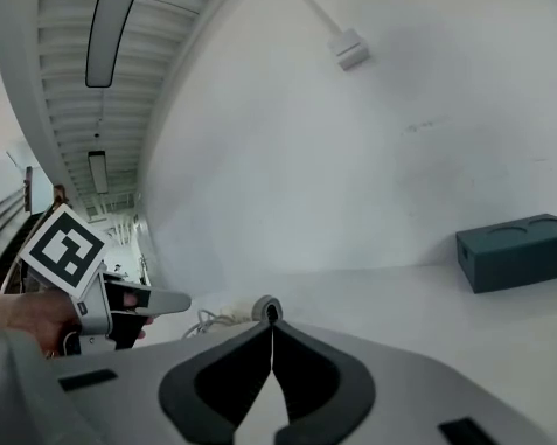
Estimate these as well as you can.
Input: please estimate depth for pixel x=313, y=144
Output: roughly 49.5 cm
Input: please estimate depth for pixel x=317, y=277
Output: roughly 54.0 cm
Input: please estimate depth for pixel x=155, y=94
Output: roughly 136.8 cm
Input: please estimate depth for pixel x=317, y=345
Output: roughly 7.2 cm
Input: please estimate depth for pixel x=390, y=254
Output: roughly 40.8 cm
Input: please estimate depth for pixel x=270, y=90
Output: roughly 54.9 cm
